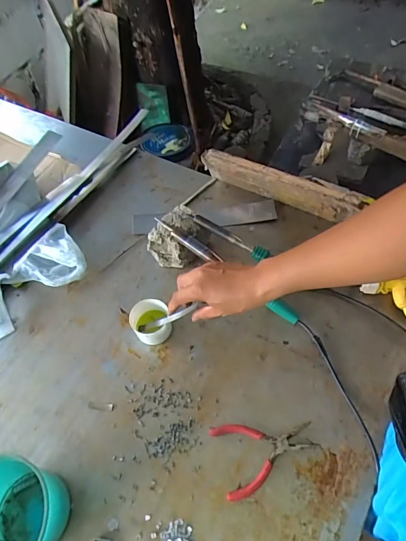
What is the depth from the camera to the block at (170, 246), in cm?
73.4
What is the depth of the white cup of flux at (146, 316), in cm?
66.3
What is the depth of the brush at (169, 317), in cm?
63.2
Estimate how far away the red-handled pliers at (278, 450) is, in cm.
56.7
